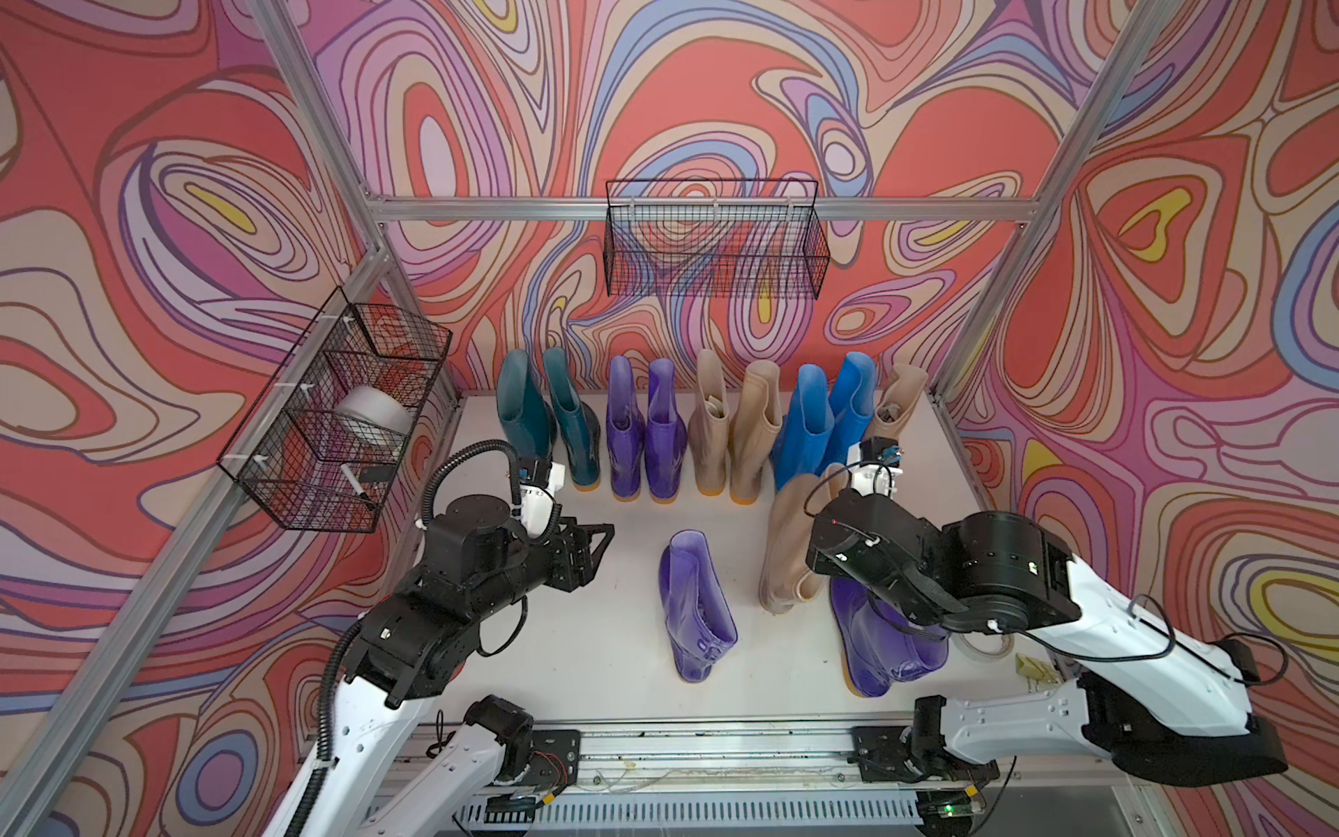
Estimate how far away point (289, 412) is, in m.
0.679
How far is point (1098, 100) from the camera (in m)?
0.778
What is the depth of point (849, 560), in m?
0.406
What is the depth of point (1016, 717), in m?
0.557
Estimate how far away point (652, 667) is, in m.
0.834
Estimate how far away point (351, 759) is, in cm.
39.5
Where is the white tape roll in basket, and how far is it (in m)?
(371, 404), 0.749 m
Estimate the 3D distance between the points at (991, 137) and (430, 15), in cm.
86.3
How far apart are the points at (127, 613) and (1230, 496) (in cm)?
122.2
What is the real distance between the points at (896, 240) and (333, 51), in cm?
97.2
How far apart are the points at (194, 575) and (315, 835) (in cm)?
34.7
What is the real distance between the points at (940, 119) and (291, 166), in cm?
99.2
